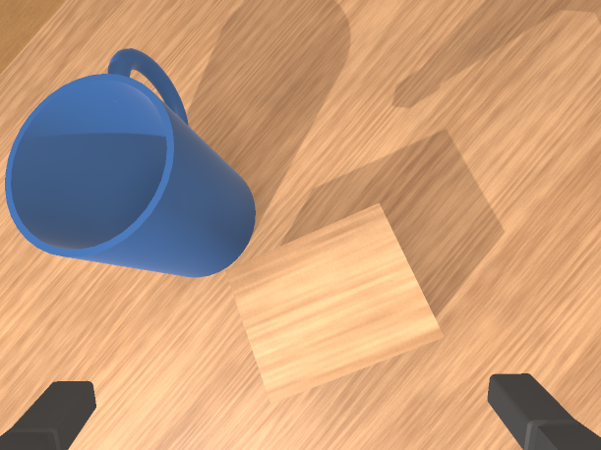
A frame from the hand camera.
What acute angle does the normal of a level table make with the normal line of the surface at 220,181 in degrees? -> 90 deg
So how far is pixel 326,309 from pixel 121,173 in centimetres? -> 14.3 cm
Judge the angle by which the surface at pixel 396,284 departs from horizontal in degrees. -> 0 deg
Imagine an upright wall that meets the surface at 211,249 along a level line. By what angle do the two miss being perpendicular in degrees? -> 90 deg
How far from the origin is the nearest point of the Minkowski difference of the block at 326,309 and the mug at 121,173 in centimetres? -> 2.0 cm
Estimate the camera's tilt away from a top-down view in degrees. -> 16 deg
